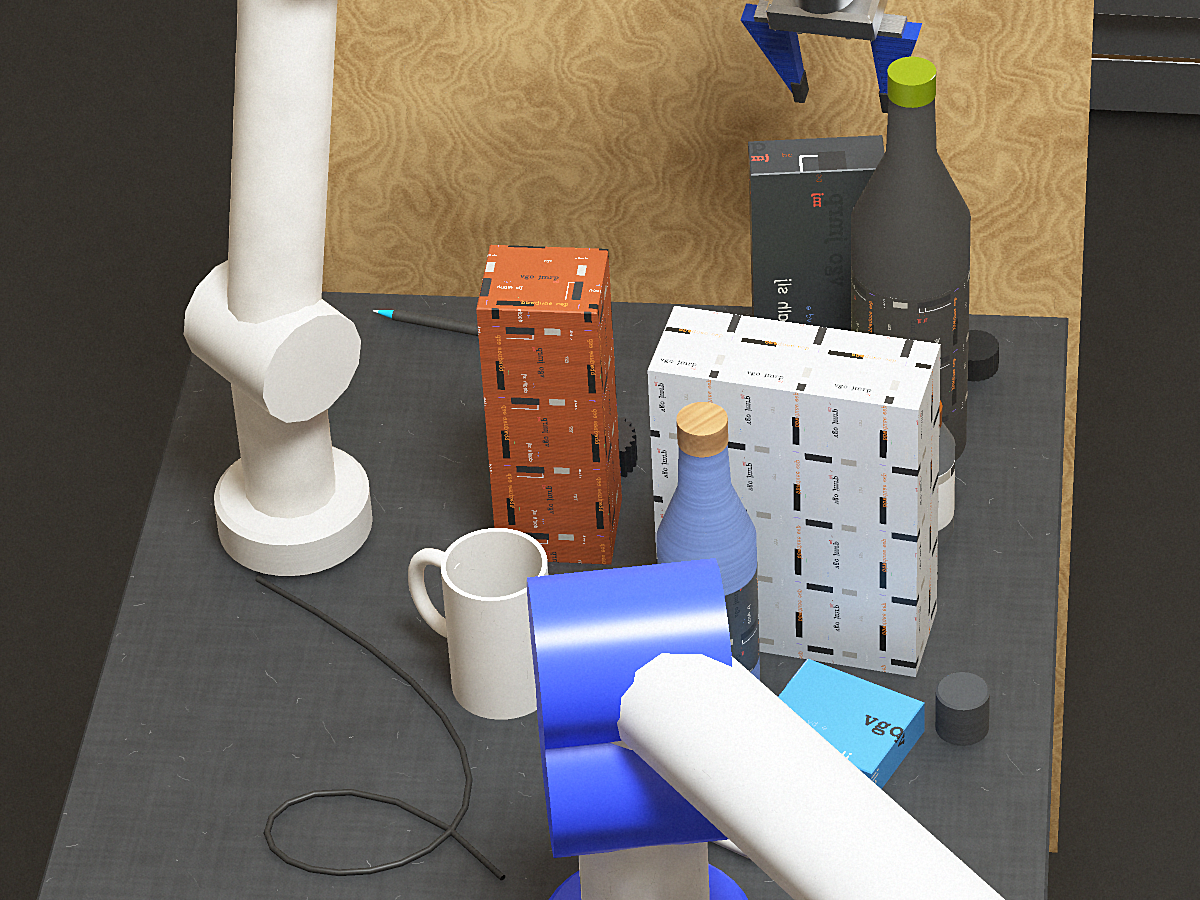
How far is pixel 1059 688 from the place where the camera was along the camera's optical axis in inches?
137.08

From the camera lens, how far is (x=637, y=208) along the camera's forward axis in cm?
318.8

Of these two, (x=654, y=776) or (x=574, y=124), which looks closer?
(x=654, y=776)

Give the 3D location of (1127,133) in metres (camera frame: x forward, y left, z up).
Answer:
(4.392, -0.564, 0.338)

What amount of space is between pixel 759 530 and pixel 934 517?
11.2cm

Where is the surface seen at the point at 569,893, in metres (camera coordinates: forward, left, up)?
(2.388, 0.018, -0.258)

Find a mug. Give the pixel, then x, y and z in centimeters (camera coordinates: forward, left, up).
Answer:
(485, 617), at (248.9, 6.9, -10.2)

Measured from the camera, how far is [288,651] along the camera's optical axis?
260.1 cm

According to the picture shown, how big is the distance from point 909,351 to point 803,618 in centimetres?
20.0

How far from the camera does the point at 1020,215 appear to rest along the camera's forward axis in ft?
10.341

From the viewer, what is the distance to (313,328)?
2.539 m

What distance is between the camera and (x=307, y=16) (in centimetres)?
241.9

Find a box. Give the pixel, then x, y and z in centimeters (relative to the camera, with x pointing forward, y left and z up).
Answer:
(551,398), at (255.8, 3.0, 3.2)

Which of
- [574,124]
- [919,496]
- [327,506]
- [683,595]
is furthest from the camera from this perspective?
[574,124]

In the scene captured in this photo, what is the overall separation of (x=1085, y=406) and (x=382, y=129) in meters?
1.126

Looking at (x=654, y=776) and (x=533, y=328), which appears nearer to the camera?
(x=654, y=776)

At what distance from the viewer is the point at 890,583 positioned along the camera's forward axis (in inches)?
98.84

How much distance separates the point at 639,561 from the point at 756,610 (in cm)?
17.6

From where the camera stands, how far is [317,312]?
2.540 metres
